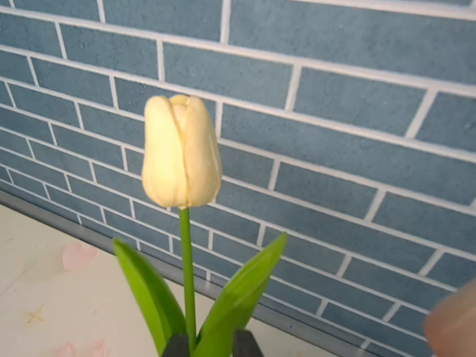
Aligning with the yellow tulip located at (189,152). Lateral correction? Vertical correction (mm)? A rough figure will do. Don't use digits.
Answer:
six millimetres to the left, then forty-seven millimetres up
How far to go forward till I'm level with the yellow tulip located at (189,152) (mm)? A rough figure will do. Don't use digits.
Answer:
forty-two millimetres
